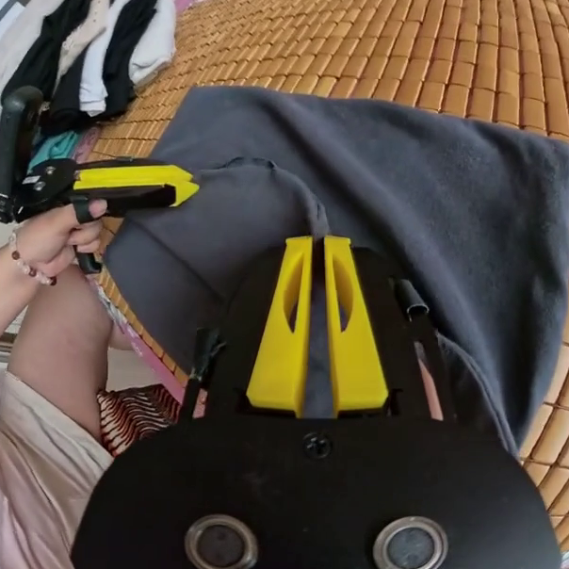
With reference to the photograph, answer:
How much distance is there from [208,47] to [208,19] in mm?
225

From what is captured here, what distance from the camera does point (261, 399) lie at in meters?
0.06

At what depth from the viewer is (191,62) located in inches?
16.10

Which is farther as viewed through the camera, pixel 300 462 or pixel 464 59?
pixel 464 59

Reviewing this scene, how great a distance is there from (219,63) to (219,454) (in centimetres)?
52.6

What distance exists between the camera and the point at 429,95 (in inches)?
7.26

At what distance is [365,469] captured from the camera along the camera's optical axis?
4.5 cm

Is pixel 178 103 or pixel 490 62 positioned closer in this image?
pixel 490 62

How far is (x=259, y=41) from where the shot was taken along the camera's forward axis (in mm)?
319

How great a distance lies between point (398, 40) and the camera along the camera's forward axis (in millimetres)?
207

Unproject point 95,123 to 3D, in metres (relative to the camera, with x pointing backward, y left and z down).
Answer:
(-0.564, 0.560, -0.424)

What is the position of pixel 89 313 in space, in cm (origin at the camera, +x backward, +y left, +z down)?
(-45.3, 38.3, 7.0)

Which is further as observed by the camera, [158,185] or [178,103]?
[178,103]

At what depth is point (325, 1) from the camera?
276mm

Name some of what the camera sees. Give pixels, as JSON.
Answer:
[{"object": "shirt", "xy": [430, 192]}]

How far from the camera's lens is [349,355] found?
7.1cm

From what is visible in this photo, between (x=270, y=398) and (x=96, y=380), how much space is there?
50.5 centimetres

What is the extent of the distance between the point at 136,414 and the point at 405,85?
0.59 metres
